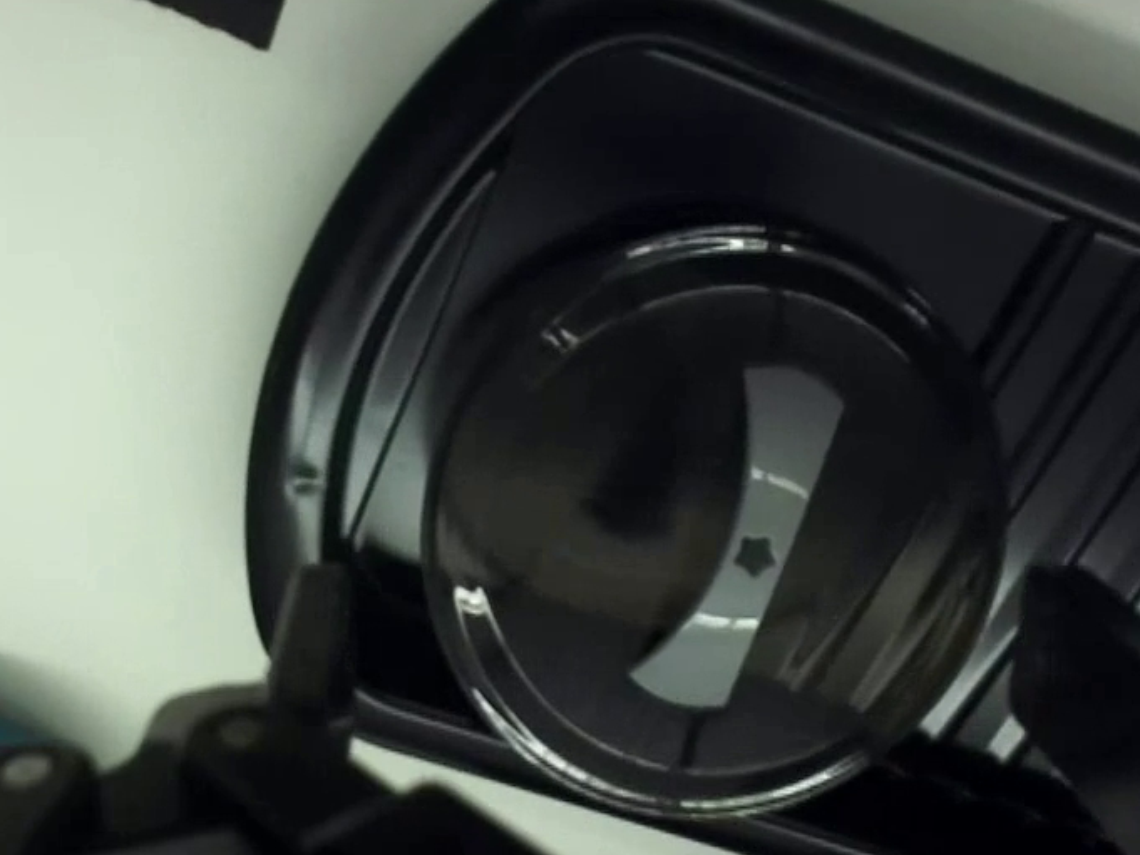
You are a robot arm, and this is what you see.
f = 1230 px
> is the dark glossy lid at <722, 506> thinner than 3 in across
nope
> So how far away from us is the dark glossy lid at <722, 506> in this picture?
It's about 0.225 m away.
